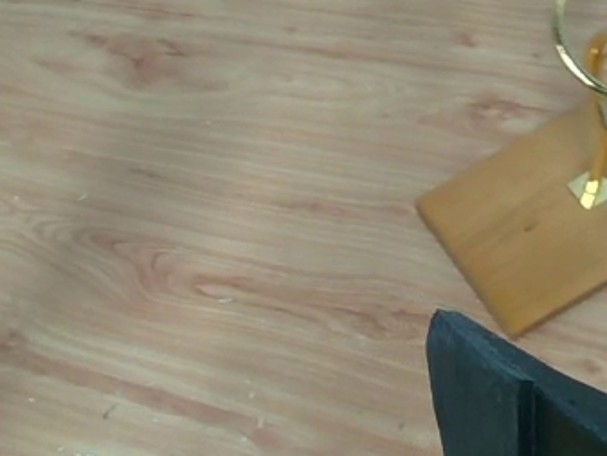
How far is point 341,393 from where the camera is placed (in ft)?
1.787

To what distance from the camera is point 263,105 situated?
2.153 feet

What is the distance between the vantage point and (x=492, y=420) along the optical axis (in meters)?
0.115

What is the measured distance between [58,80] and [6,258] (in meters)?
0.181

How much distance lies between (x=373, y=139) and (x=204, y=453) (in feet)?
0.896

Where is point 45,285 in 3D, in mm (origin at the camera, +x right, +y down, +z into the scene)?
(-213, 47, 621)

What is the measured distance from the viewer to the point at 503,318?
53.0 centimetres

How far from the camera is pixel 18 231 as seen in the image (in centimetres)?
64.8

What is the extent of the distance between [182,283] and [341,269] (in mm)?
124

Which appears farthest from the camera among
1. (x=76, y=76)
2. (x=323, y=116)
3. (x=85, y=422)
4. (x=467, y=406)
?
(x=76, y=76)

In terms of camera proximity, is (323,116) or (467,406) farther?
(323,116)

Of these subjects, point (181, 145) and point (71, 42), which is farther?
point (71, 42)

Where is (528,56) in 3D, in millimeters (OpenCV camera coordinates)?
(176, -135, 630)

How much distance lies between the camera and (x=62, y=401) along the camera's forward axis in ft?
1.893

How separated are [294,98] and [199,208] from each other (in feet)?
0.405

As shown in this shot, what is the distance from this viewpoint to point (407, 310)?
56.1 cm

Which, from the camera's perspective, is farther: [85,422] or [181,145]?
[181,145]

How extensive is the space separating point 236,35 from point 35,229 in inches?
9.74

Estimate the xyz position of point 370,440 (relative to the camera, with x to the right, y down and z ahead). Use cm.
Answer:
(4.4, 14.4, 52.9)

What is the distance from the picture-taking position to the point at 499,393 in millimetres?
112

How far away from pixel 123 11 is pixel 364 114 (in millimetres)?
267

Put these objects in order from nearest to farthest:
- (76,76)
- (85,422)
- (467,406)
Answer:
(467,406)
(85,422)
(76,76)

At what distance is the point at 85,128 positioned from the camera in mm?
680
